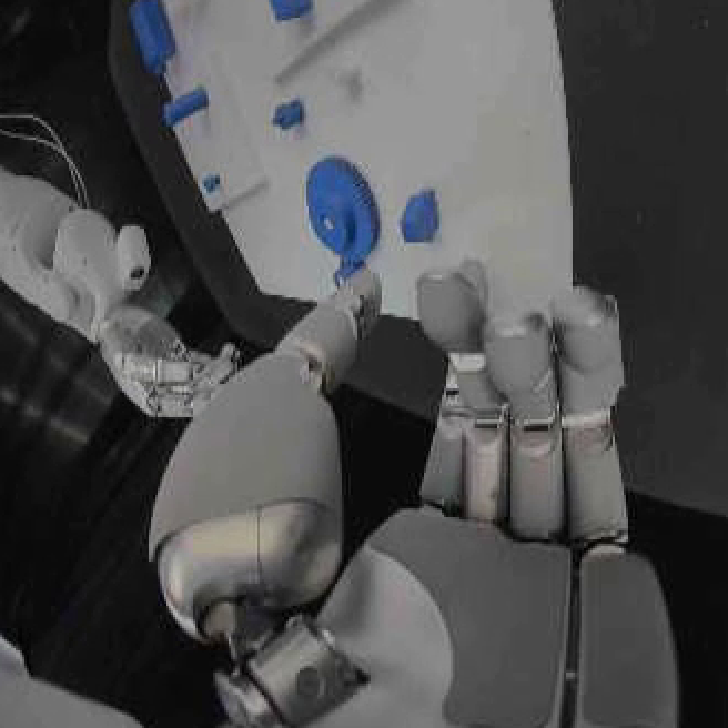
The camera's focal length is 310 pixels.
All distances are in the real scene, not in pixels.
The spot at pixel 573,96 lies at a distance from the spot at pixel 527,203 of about 5 cm.
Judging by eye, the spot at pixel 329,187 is 18 cm from the camera.
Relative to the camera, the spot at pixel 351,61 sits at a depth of 13 cm.
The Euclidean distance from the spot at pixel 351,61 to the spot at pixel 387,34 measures 3 cm.
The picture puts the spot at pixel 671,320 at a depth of 10 cm.
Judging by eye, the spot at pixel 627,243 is 10 cm from the camera.
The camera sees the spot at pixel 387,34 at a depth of 11 cm.
